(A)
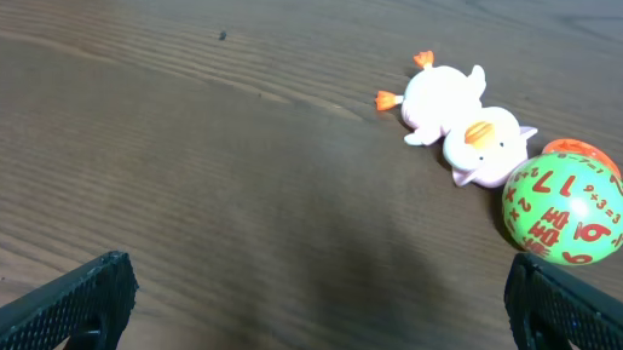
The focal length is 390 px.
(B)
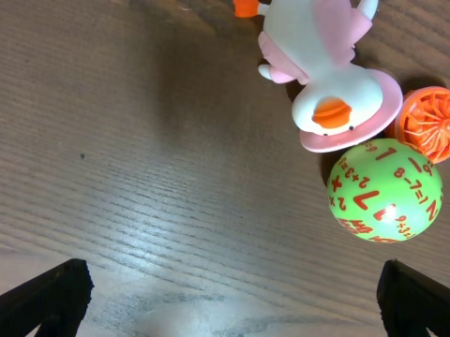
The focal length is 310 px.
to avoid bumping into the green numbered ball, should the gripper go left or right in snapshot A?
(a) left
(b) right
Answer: a
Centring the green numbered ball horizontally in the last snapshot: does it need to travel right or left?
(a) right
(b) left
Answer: b
